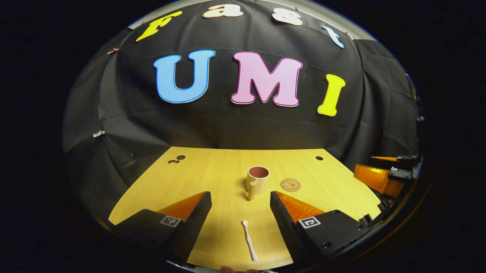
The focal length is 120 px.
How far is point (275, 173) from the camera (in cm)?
53.9
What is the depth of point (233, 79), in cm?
51.1
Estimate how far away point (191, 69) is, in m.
0.452
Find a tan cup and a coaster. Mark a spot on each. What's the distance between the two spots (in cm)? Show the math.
Tan cup: at (259, 173), depth ≈ 44.2 cm
Coaster: at (291, 185), depth ≈ 45.4 cm
Offset across the image ≈ 16.2 cm
Depth offset = 45.4 - 44.2 = 1.2 cm
Straight-line distance = √(offset across the image² + depth offset²) = √(16.2² + 1.2²) = 16.2 cm
